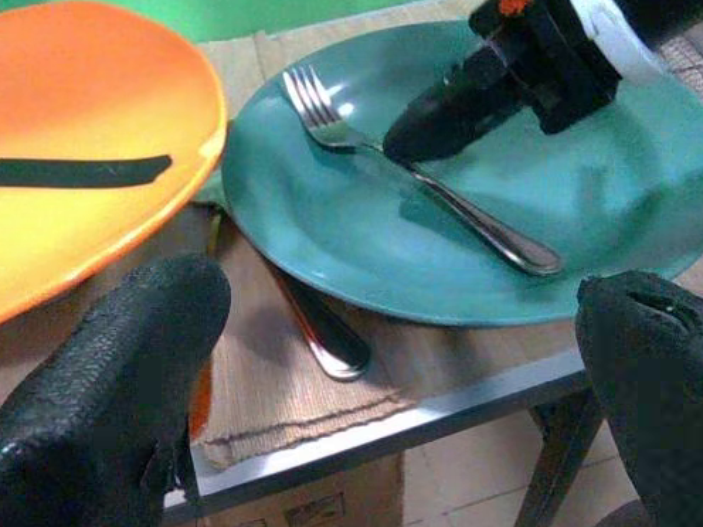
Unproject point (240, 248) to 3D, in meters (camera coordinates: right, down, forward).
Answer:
(-0.051, -0.007, 0.267)

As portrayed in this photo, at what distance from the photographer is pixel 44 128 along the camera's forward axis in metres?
0.24

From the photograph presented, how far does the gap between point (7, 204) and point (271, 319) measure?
0.357 ft

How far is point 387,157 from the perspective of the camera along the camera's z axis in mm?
270

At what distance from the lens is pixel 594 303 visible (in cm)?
9.3

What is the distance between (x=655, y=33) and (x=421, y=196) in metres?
0.12

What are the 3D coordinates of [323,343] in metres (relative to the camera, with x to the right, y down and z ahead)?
(-0.011, 0.032, 0.230)

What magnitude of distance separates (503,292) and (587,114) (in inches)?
2.90

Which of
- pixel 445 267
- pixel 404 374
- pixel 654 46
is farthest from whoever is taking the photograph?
pixel 445 267

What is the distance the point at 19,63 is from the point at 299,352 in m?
0.20

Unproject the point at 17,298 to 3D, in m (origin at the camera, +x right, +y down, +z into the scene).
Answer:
(-0.089, 0.009, 0.153)

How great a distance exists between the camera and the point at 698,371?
0.227ft

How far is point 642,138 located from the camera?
272mm

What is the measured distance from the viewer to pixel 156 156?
0.715ft

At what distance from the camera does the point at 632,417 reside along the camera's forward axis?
0.08 meters

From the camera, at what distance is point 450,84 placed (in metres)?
0.23

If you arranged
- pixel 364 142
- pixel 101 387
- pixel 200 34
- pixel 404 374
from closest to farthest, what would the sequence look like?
1. pixel 101 387
2. pixel 404 374
3. pixel 364 142
4. pixel 200 34

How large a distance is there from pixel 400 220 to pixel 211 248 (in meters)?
0.09

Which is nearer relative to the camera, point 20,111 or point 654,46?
point 654,46

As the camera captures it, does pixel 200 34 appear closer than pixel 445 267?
No

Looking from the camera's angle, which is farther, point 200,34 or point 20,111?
point 200,34

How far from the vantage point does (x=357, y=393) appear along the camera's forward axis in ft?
0.71

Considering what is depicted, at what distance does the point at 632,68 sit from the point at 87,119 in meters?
0.21
